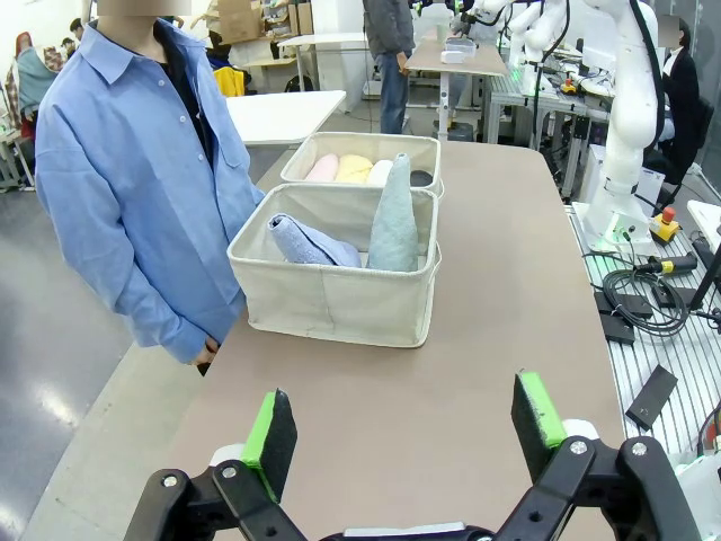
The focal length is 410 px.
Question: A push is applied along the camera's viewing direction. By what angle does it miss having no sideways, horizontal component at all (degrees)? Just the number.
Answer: 49

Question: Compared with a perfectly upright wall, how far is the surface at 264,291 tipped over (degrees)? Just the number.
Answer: 0

